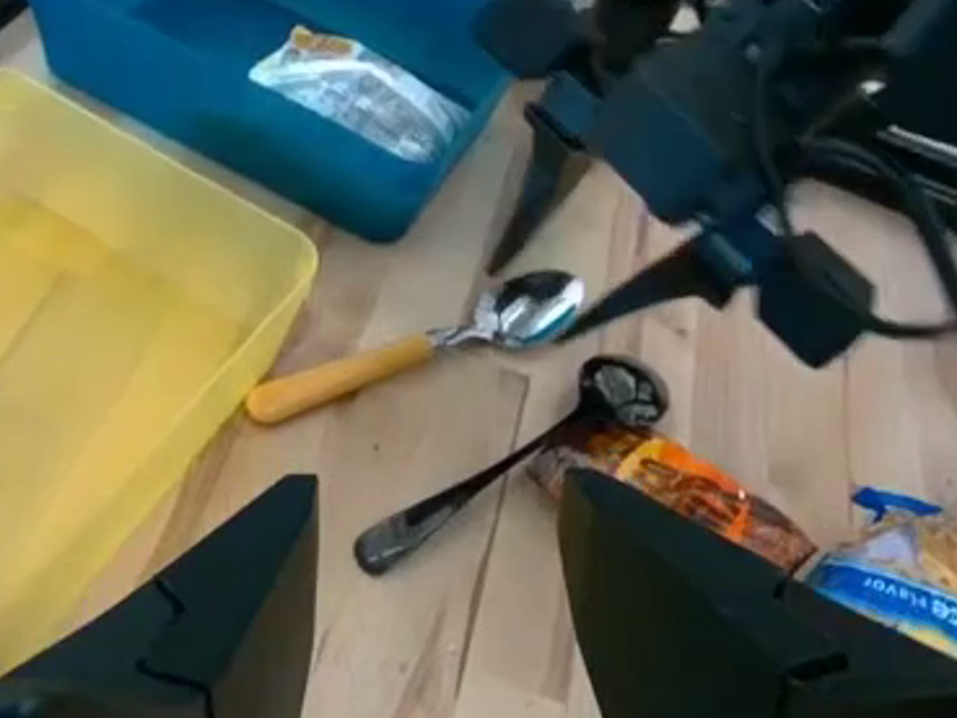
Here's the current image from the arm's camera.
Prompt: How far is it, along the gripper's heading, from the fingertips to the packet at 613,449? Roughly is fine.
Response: 11 inches

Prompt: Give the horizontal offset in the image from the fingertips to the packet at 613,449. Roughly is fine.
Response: right 4 inches

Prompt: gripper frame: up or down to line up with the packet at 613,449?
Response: down

